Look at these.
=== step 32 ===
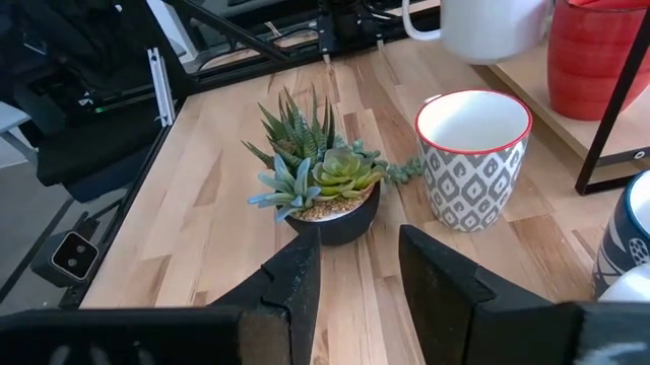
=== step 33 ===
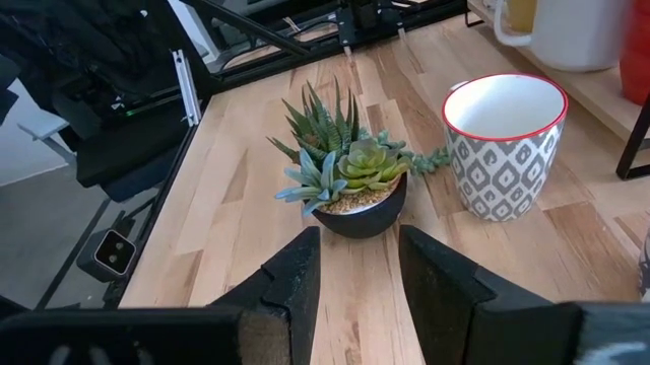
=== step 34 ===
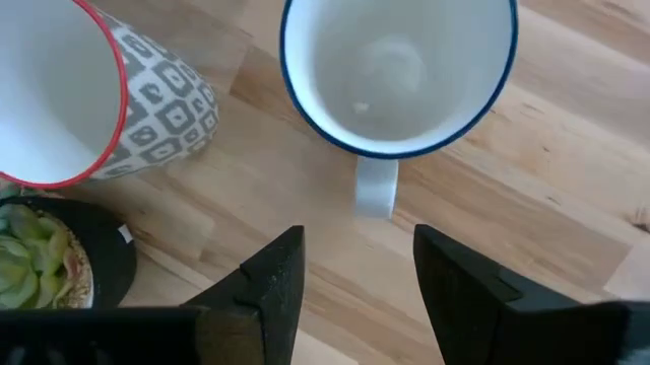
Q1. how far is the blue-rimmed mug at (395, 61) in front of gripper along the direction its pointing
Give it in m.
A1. around 0.121 metres

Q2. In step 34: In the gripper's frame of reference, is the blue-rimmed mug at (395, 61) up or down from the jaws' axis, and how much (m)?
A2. up by 0.055 metres

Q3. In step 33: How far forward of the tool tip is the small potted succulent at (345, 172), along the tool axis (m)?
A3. around 0.174 metres

